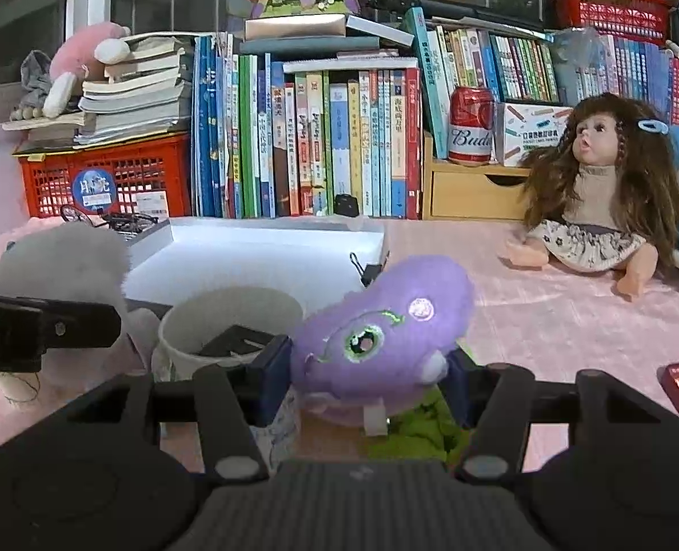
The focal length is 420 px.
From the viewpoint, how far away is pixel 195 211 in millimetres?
671

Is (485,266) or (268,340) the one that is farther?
(485,266)

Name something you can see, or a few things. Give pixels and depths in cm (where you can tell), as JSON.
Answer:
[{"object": "purple plush", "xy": [386, 330], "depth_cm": 12.8}, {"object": "green cloth", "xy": [426, 427]}, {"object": "doll", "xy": [597, 199], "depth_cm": 43.6}]

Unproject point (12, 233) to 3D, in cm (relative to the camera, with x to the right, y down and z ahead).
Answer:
(-61.1, -6.3, 61.8)

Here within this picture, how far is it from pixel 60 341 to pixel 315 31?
1.987 feet

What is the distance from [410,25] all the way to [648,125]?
37.9 centimetres

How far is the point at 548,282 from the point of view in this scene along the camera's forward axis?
425 mm

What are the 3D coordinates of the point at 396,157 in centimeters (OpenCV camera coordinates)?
(8.8, -18.3, 64.1)

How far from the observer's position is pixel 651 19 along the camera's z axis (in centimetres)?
47.8

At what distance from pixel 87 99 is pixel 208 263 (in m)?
0.387

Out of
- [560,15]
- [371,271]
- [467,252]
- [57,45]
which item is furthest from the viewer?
[57,45]

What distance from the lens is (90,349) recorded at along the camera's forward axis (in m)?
0.154

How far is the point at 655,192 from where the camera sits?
36.4cm

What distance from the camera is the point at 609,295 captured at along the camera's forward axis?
388mm

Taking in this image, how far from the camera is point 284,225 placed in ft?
1.745

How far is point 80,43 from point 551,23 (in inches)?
34.52

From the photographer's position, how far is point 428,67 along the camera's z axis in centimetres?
58.1

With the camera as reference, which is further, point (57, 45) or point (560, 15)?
point (57, 45)
